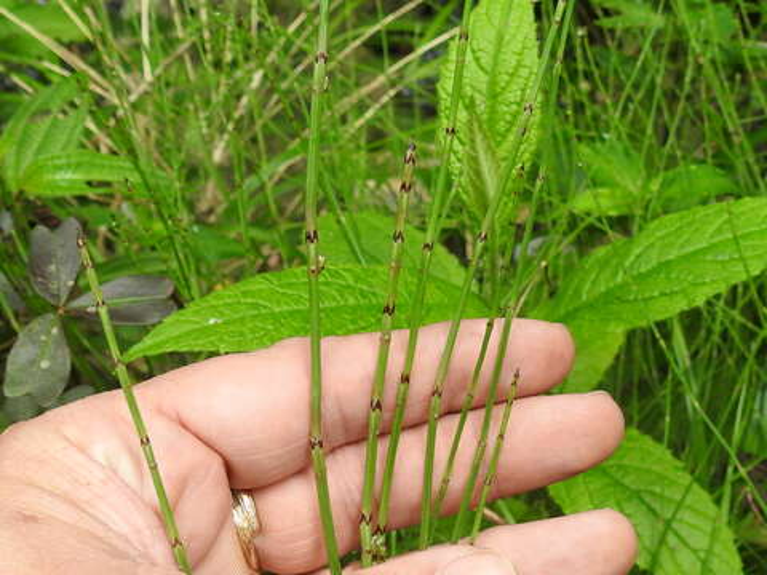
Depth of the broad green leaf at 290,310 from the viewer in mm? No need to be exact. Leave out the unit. 293
